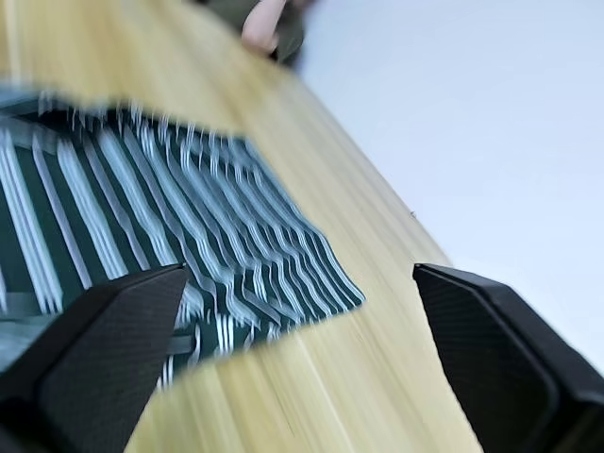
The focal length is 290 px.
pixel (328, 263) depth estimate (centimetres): 33.8
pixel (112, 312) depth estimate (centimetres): 6.3
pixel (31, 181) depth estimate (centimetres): 18.0
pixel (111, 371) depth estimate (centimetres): 6.3
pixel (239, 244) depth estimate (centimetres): 26.1
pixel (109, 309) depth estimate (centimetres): 6.2
